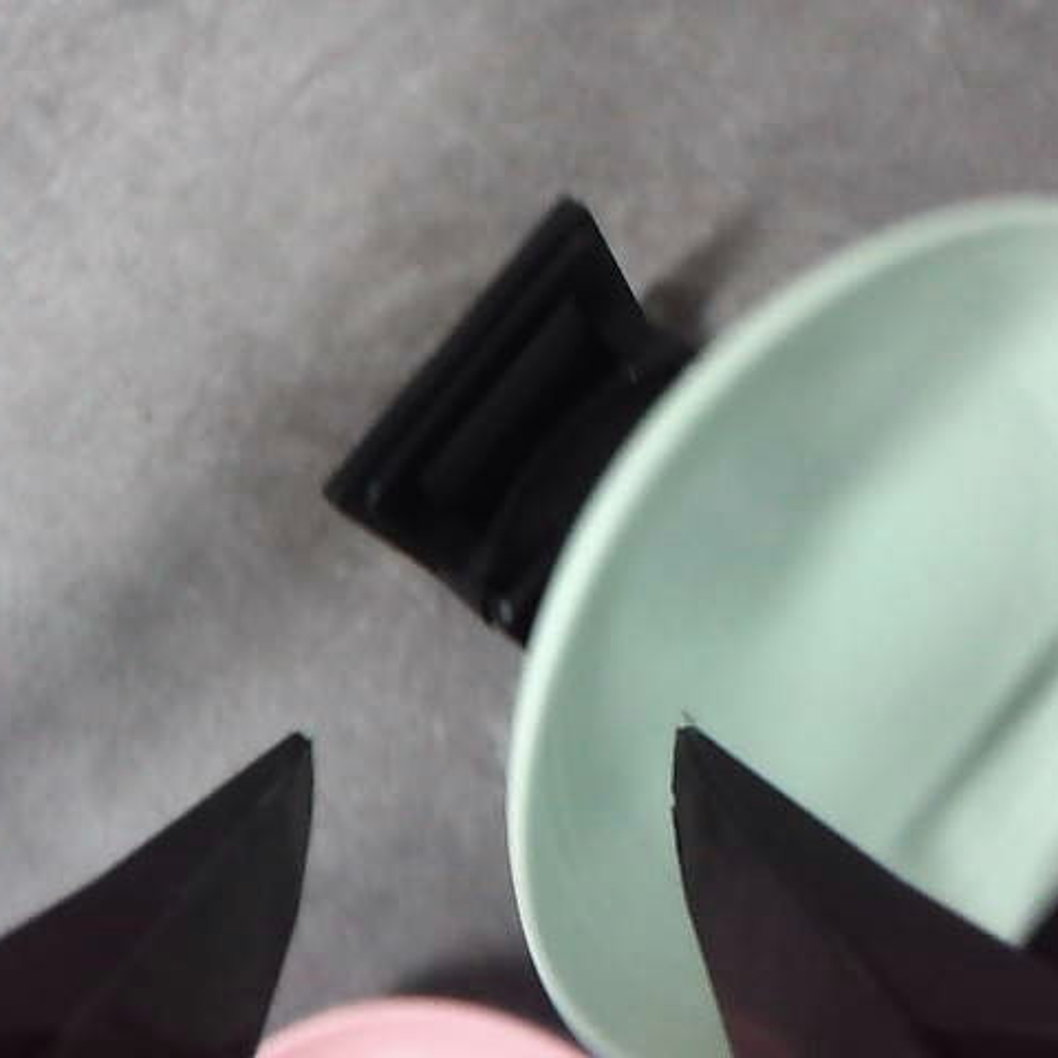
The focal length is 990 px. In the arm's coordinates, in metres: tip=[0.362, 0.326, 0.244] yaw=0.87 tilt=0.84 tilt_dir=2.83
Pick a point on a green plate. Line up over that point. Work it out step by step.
Green plate: at (873, 552)
Going straight down, the gripper lands at: (755, 867)
Gap right in the picture ≈ 0.047 m
Gap up in the picture ≈ 0.064 m
Picture right, in the arm's axes = (cos(yaw), sin(yaw)) = (cos(0.87), sin(0.87)) = (0.645, 0.764)
Picture up, in the arm's axes = (-sin(yaw), cos(yaw)) = (-0.764, 0.645)
Move = gap right × picture right + gap up × picture up = 0.047 × (0.645, 0.764) + 0.064 × (-0.764, 0.645) = (-0.019, 0.077) m
New position = tip + move = (0.362, 0.326) + (-0.019, 0.077) = (0.343, 0.403) m
Length of the move = √((-0.019)² + 0.077²) = 0.079 m
Lined up before the move (within 0.02 m)? 0.079 ≥ 0.02, so no
